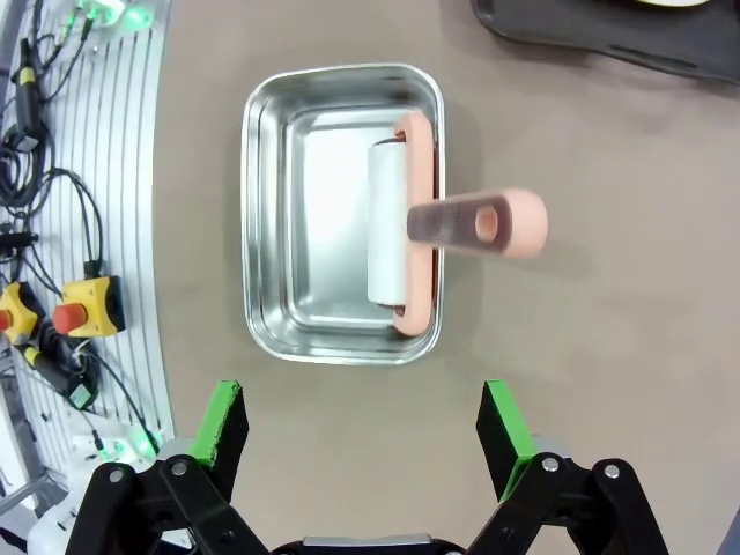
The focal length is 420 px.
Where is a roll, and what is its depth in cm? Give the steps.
Location: (386, 156)
Edges: (387, 141), (387, 305)
Apparent size = 305 - 141 = 164 px
True size ~ 10.1 cm
Depth = focal length * true size / apparent size = 420 * 10.1 / 164 = 25.9 cm
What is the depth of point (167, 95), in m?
0.32
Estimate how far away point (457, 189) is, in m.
0.29
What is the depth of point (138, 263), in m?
0.51
